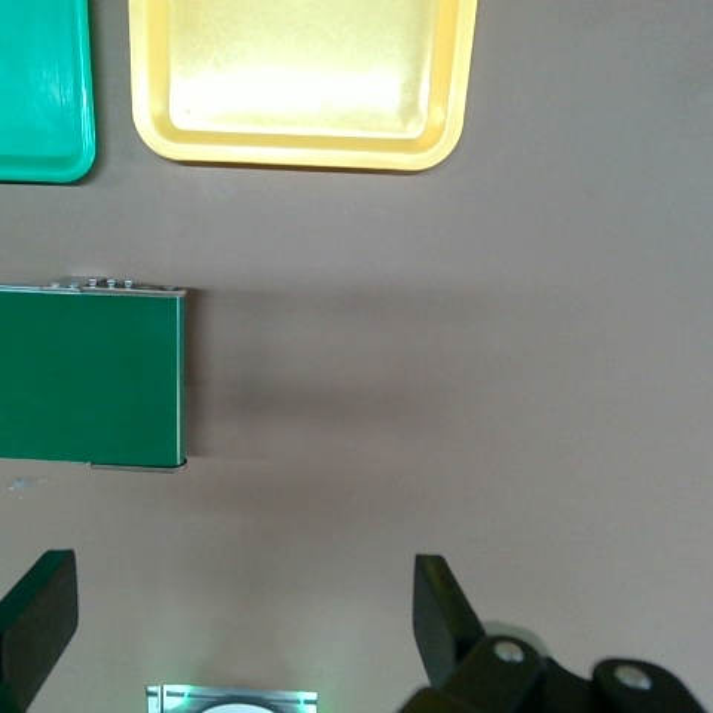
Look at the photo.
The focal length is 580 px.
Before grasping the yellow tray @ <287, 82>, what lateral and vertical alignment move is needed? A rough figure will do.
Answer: 1 cm right; 25 cm up.
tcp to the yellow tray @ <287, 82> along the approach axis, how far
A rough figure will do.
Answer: Around 34 cm.
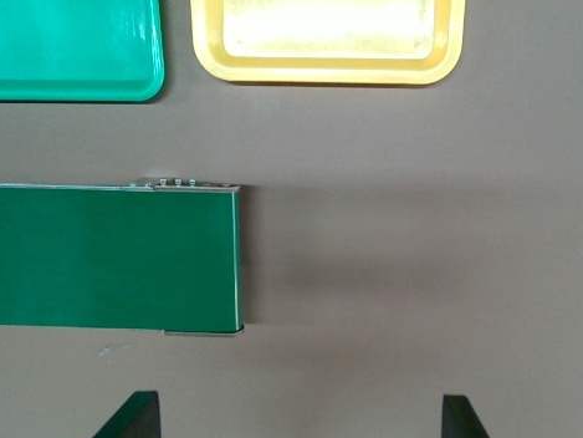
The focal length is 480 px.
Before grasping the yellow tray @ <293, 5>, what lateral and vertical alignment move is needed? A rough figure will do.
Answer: 3 cm left; 25 cm up.
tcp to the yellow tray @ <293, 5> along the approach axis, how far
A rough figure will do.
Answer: Around 35 cm.
